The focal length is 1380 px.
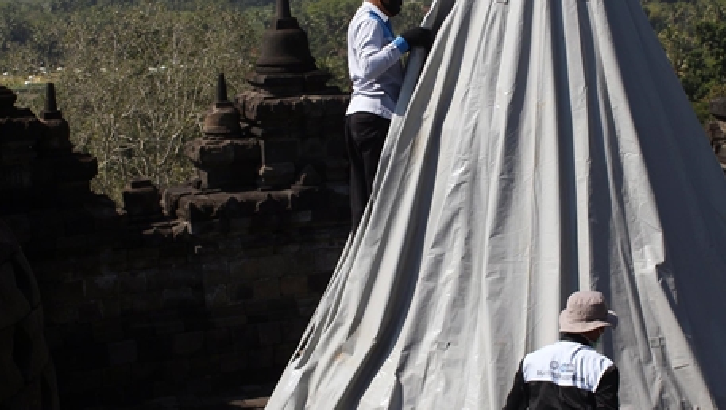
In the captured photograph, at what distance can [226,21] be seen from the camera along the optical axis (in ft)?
141

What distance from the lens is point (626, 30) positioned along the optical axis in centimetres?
578

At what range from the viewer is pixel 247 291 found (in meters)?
9.38

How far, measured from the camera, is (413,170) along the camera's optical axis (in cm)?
581

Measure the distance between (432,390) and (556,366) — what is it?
1.13m

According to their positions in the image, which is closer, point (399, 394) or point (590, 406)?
point (590, 406)

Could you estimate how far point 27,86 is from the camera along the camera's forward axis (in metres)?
51.1

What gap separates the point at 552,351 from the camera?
4510mm

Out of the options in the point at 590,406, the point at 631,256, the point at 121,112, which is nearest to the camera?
the point at 590,406

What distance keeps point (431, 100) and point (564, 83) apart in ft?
1.91

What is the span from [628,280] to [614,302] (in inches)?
4.3

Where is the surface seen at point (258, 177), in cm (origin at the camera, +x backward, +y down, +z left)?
(-931, -19, 70)

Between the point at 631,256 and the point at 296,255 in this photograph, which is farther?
the point at 296,255

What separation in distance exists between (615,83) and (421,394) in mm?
1486

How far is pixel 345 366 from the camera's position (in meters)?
5.85

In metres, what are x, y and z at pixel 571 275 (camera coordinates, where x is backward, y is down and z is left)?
(-5.38, 0.28, -0.81)

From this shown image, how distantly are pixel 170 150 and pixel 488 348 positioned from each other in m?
26.6

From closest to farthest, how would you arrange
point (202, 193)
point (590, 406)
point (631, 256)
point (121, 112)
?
point (590, 406), point (631, 256), point (202, 193), point (121, 112)

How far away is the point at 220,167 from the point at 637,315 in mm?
4354

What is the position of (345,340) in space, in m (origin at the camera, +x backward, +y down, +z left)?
(-5.91, 0.58, 0.07)

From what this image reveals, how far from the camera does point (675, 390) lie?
530 centimetres

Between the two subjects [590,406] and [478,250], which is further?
[478,250]

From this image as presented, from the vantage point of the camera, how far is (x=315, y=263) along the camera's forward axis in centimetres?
948
